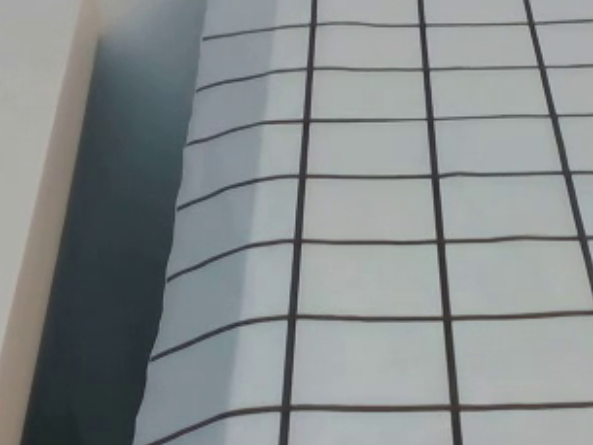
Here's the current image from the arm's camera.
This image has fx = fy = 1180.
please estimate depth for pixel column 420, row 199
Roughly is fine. 44 centimeters
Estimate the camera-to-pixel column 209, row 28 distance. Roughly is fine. 57 centimeters
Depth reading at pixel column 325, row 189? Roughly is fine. 45 centimeters
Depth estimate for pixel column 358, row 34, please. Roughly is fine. 55 centimeters
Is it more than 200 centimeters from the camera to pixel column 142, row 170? no
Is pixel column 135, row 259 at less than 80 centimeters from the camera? yes
